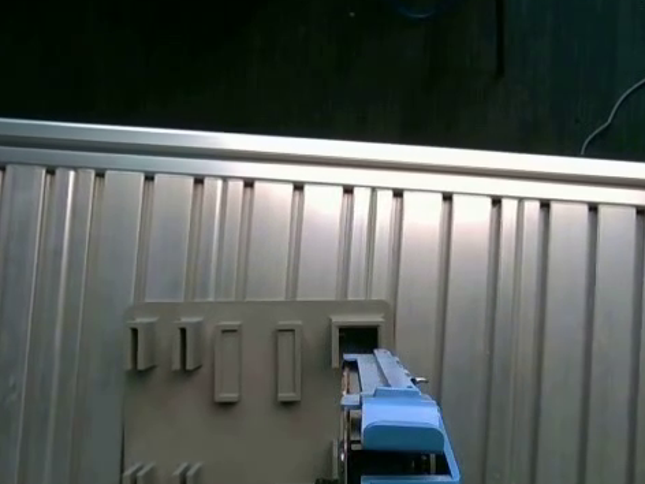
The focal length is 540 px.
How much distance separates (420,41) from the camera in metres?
1.273

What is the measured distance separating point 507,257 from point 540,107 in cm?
95.5

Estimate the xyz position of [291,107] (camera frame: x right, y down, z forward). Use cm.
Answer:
(-6.9, -30.9, 127.1)

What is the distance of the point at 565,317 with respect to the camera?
417mm

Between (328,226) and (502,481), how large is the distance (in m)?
0.244

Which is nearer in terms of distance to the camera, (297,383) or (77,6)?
(297,383)

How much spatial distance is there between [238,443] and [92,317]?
151 millimetres

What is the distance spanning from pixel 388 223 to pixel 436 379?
5.07 inches

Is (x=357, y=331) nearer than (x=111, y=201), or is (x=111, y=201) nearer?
(x=357, y=331)

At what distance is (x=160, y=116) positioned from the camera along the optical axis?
128.3 cm

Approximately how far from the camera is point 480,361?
1.366 feet

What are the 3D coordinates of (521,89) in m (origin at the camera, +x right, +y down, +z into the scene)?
(0.464, -0.356, 1.251)

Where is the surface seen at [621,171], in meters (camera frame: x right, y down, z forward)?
(0.240, -0.057, 0.423)

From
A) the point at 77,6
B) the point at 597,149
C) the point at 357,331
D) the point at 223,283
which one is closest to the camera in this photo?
the point at 357,331

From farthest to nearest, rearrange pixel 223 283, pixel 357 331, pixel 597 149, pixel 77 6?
1. pixel 77 6
2. pixel 597 149
3. pixel 223 283
4. pixel 357 331

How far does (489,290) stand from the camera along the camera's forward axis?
422 millimetres

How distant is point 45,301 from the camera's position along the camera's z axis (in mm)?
434

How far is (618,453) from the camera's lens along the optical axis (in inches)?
15.94

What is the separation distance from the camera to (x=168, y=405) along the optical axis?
16.35 inches

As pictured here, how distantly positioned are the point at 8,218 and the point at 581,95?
3.992ft

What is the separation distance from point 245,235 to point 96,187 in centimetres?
12.5

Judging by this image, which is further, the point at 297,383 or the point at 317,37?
the point at 317,37

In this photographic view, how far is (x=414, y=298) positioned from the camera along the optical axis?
42.3 centimetres
